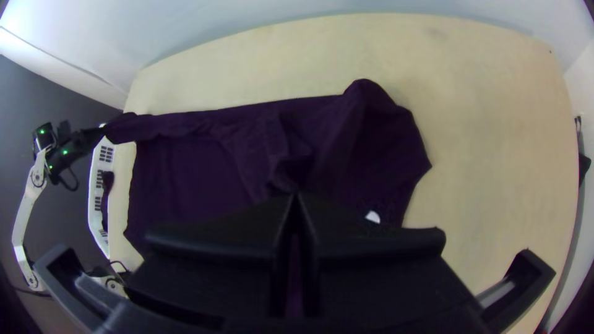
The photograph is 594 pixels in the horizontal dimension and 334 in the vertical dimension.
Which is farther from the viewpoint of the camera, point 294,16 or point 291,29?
point 294,16

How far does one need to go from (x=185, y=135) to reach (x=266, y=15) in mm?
295

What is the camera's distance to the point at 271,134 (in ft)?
0.959

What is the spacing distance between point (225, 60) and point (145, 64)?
43.8cm

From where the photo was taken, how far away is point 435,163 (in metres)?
0.216

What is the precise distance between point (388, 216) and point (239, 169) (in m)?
0.213

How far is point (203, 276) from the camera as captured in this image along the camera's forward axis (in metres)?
0.034

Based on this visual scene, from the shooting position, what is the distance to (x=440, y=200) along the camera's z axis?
20.4cm

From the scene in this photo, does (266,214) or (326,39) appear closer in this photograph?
(266,214)

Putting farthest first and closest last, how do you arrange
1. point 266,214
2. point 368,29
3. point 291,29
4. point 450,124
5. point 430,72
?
1. point 291,29
2. point 368,29
3. point 430,72
4. point 450,124
5. point 266,214

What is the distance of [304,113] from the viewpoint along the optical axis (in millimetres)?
289

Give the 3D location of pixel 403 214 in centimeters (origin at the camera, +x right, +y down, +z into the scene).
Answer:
(12.1, 8.3, 21.2)

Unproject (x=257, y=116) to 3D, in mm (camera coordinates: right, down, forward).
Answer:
(-61, -38, 315)

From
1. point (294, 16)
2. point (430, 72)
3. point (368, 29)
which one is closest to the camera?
point (430, 72)

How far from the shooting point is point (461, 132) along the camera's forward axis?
8.22 inches

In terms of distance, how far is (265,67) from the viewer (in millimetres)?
345

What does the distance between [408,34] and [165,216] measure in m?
0.544

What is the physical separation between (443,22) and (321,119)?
0.866 ft

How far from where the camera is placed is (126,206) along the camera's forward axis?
0.447 m

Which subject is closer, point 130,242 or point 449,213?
point 449,213

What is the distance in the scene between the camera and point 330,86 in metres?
0.291

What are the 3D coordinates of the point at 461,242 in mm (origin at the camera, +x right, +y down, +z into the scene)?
(199, 123, 178)

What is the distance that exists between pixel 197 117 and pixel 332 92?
0.246 meters
